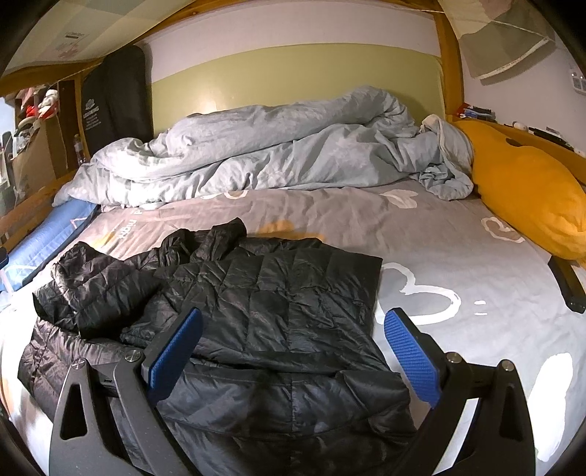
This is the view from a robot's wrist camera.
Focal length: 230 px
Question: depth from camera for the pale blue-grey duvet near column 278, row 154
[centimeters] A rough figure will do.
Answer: 60 centimeters

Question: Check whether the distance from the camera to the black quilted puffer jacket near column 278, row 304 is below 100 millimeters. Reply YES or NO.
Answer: NO

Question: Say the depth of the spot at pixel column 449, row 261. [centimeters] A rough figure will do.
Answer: 30 centimeters

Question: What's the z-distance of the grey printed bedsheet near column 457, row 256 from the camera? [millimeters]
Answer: 306 millimeters

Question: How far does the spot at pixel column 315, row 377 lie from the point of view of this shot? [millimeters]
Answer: 150 millimeters

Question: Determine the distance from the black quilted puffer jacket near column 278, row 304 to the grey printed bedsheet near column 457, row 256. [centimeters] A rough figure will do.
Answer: 31 centimeters

